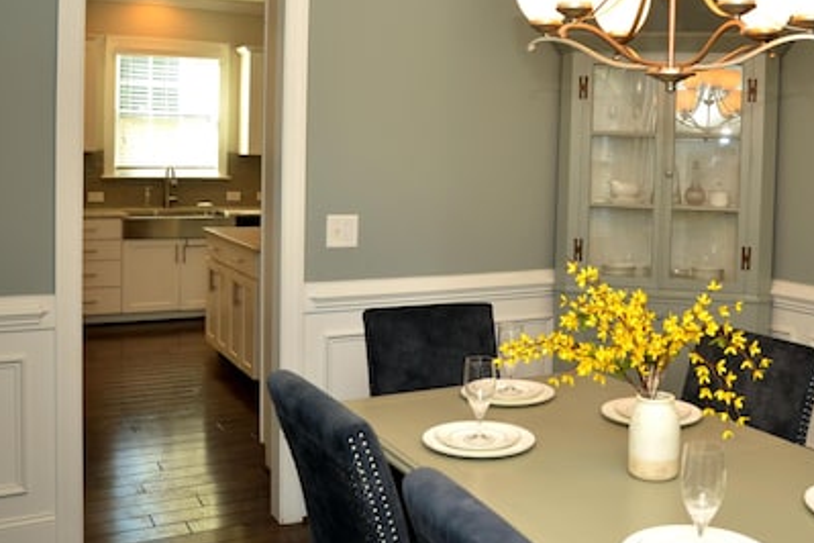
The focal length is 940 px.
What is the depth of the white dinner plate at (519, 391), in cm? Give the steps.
Opposite edges: (491, 394), (555, 394)
Real size ≈ 17.9 cm
Size in pixels = 555 − 491 = 64 px
Depth = focal length × real size / size in pixels = 940 × 17.9 / 64 = 262.9 cm
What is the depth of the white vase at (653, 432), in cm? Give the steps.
Opposite edges: (659, 393), (659, 482)
Real size ≈ 19.0 cm
Size in pixels = 482 − 393 = 89 px
Depth = focal length × real size / size in pixels = 940 × 19.0 / 89 = 200.7 cm
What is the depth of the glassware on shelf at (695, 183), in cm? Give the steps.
Opposite edges: (692, 160), (699, 206)
Real size ≈ 19.0 cm
Size in pixels = √((699 − 692)² + (206 − 160)²) = 47 px
Depth = focal length × real size / size in pixels = 940 × 19.0 / 47 = 380.0 cm
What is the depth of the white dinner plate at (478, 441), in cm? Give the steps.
Opposite edges: (421, 439), (535, 439)
Real size ≈ 26.7 cm
Size in pixels = 535 − 421 = 114 px
Depth = focal length × real size / size in pixels = 940 × 26.7 / 114 = 220.2 cm
